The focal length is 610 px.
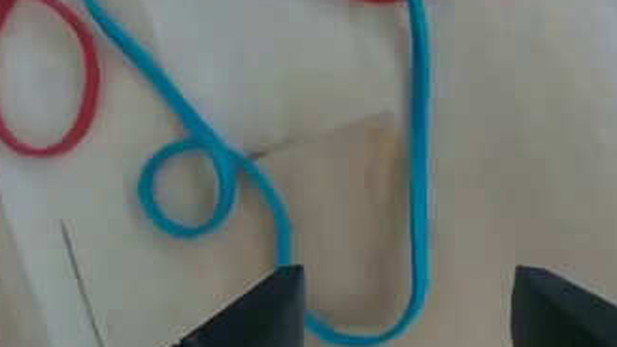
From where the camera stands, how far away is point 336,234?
129mm

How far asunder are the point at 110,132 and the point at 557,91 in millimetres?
95

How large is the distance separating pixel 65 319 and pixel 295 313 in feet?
0.235

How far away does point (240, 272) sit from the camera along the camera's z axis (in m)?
0.132

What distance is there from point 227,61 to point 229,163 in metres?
0.022

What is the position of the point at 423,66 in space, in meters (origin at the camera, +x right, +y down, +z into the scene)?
(0.024, -0.022, 0.126)

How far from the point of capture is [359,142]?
0.421 feet

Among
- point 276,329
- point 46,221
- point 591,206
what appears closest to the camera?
point 276,329

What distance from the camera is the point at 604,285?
11.9 cm

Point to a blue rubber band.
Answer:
(325, 121)

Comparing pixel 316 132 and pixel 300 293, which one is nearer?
pixel 300 293

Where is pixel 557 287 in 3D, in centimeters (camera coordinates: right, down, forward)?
(3.9, 1.8, 9.3)

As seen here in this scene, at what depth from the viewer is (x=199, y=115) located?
0.442 ft

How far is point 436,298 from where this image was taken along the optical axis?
12.5 centimetres

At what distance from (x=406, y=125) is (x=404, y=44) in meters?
0.017

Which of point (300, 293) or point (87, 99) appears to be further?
point (87, 99)

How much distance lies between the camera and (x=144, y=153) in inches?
5.38

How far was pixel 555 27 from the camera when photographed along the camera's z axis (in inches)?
4.80
